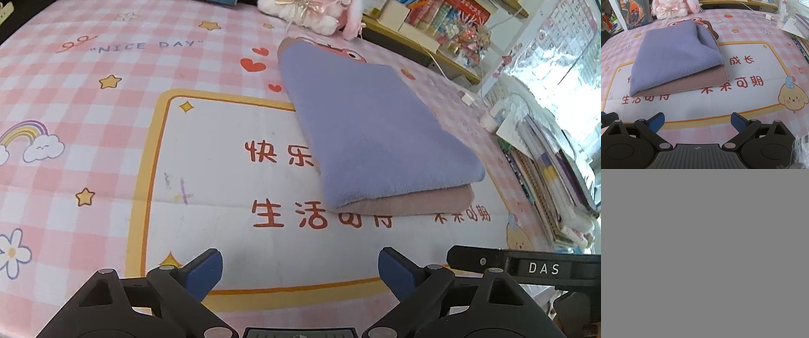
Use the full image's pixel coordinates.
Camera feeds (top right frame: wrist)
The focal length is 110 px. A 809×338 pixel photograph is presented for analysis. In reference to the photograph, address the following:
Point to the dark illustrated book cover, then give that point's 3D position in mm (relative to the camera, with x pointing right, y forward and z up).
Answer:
[633, 10], at (-342, 367, 369)

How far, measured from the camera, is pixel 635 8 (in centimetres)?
35.7

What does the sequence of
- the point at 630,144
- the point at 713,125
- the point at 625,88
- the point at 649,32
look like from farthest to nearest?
the point at 649,32, the point at 625,88, the point at 713,125, the point at 630,144

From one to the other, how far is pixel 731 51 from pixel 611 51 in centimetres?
51.2

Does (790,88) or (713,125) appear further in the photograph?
(790,88)

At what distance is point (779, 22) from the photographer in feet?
1.057

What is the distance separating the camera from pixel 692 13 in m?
0.423

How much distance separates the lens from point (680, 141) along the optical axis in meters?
0.159

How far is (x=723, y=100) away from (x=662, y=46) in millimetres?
166

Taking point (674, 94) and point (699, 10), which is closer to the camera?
point (674, 94)

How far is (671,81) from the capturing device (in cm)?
19.5

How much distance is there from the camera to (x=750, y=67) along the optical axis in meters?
0.231

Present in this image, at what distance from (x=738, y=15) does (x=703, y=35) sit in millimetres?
292

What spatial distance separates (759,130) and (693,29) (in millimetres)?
231

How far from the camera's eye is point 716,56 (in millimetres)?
170

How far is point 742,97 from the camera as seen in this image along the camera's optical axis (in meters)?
0.194

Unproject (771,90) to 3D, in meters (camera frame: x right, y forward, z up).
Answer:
(0.138, 0.197, -0.010)

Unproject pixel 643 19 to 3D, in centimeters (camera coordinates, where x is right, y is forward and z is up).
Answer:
(-28.7, 40.3, 31.5)
